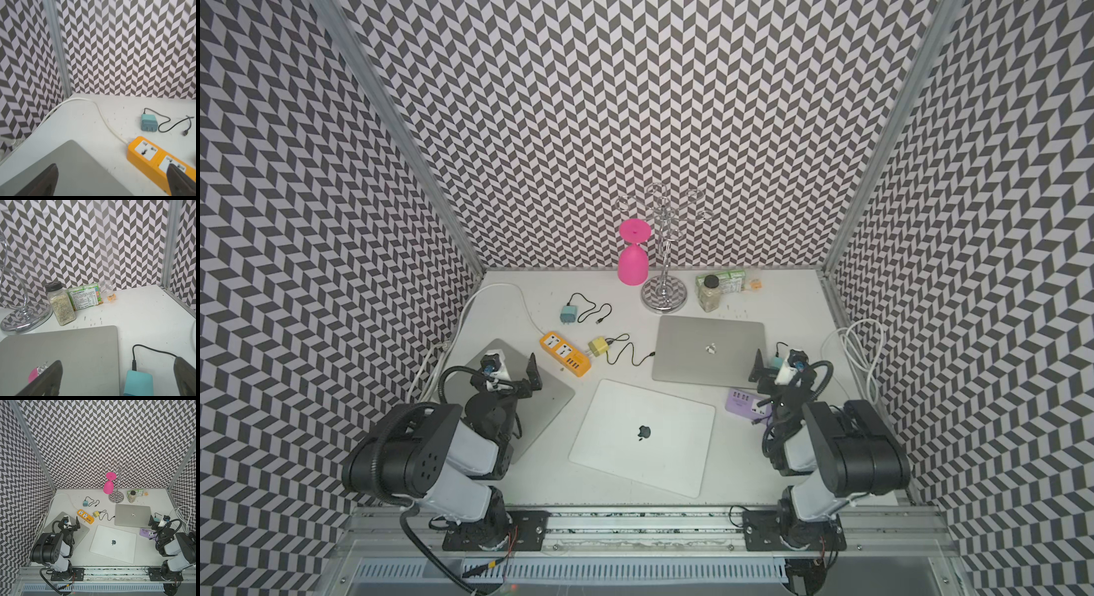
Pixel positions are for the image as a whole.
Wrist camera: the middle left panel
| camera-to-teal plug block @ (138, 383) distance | 161 mm |
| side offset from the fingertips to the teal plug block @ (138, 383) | Right by 45 mm |
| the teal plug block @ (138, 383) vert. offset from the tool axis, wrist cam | Down by 86 mm |
